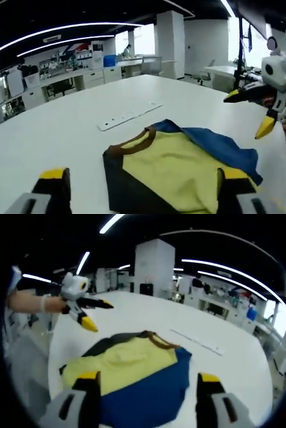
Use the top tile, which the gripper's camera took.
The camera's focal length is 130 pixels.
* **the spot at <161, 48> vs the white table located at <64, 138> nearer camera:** white table located at <64, 138>
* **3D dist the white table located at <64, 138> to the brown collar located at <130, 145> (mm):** 232
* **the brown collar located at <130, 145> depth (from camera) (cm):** 31.4
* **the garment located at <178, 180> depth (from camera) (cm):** 20.5
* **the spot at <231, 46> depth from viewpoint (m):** 3.550
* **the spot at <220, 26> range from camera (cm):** 355.7
